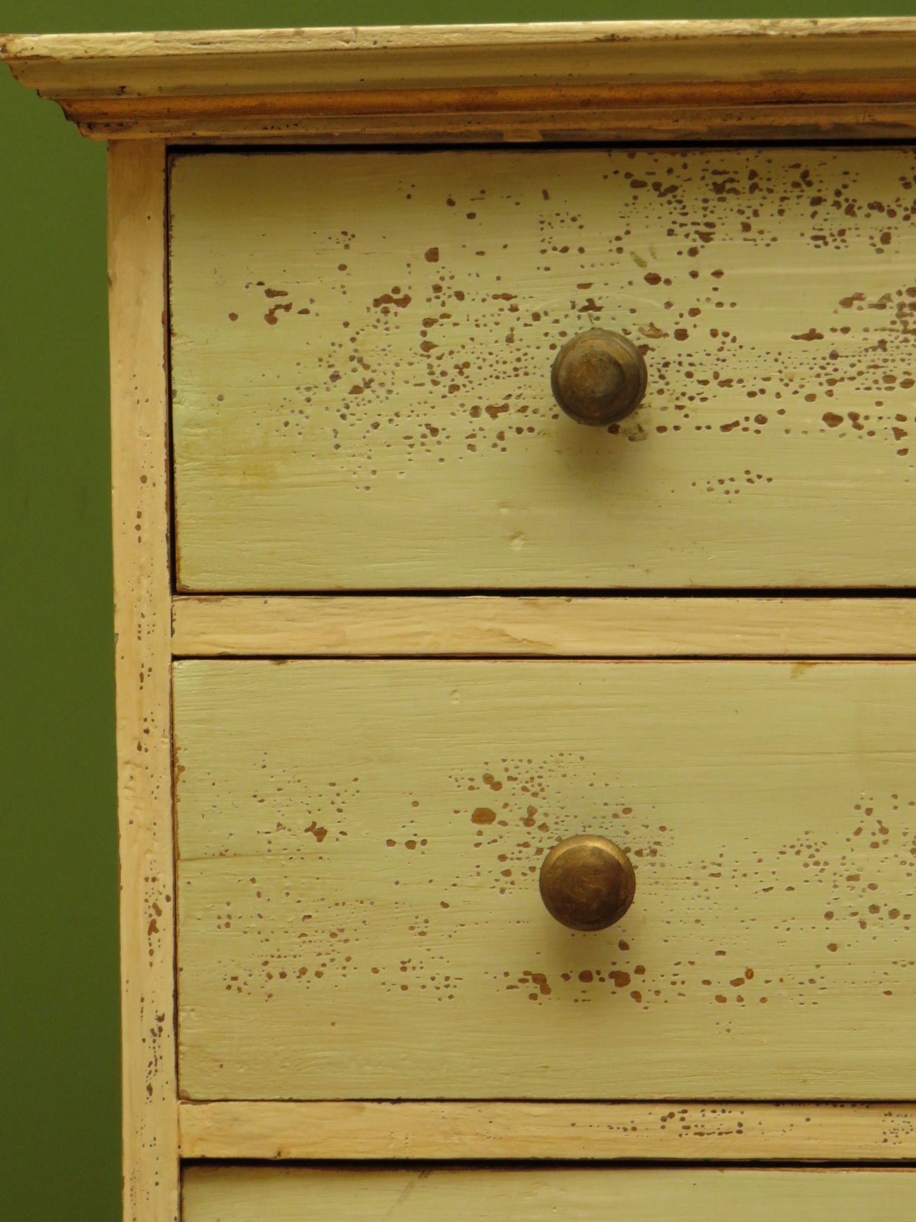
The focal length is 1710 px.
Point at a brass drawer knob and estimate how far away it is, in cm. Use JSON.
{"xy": [586, 883], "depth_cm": 56.2}
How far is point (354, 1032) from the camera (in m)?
0.596
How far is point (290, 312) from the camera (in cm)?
58.6
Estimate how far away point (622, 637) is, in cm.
59.0
